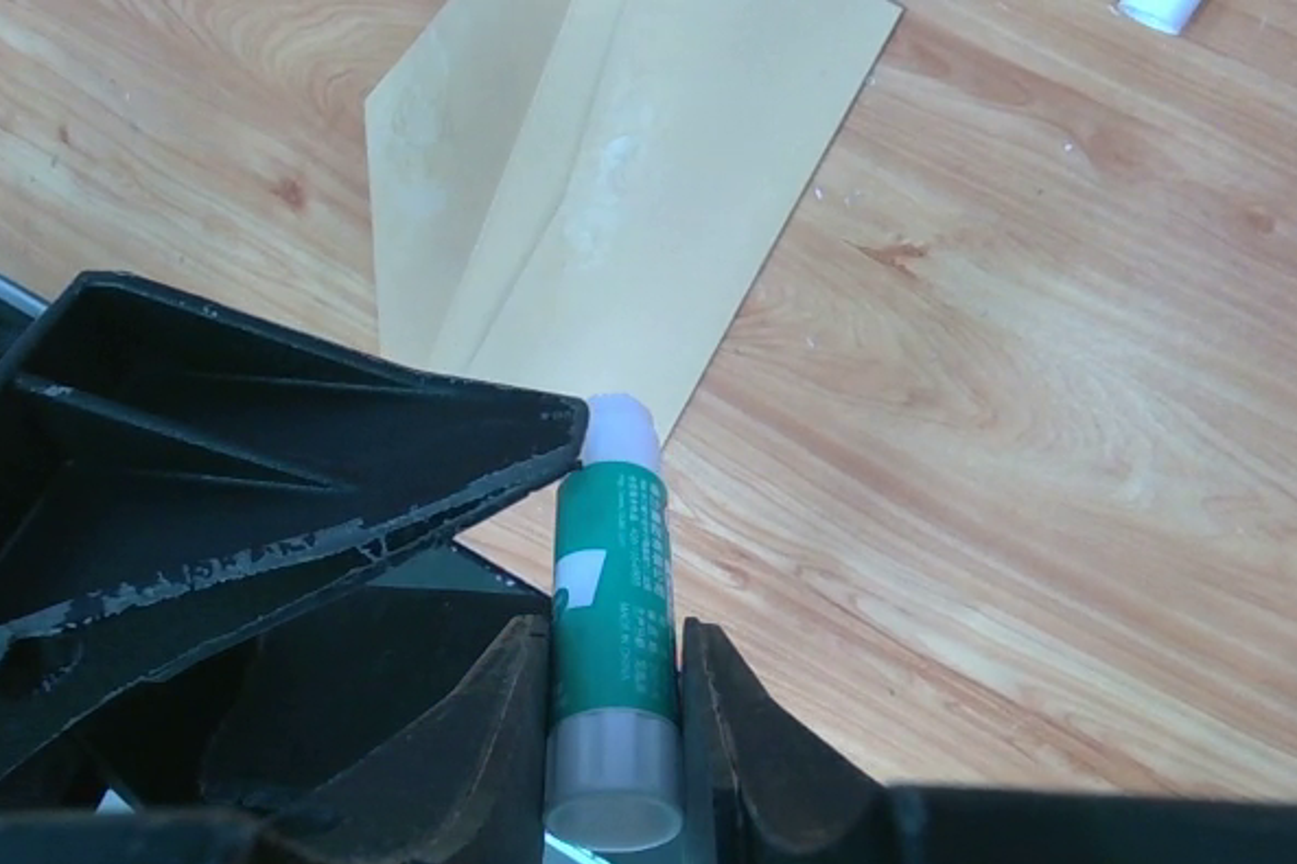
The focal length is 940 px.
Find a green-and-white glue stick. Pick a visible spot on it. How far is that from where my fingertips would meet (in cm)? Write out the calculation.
Where the fingertips would meet: at (574, 633), depth: about 14.9 cm
Green-and-white glue stick: at (611, 775), depth: about 11.7 cm
Ahead = object depth - fingertip depth = 11.7 - 14.9 = -3.2 cm
Right of the fingertips: about 0.6 cm
Down from the fingertips: about 1.4 cm
Total distance = sqrt(ahead^2 + right^2 + down^2) = sqrt((-3.2)^2 + 0.6^2 + 1.4^2) = 3.5 cm
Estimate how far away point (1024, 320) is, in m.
0.333
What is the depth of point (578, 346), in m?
0.394
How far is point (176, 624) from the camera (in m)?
0.120
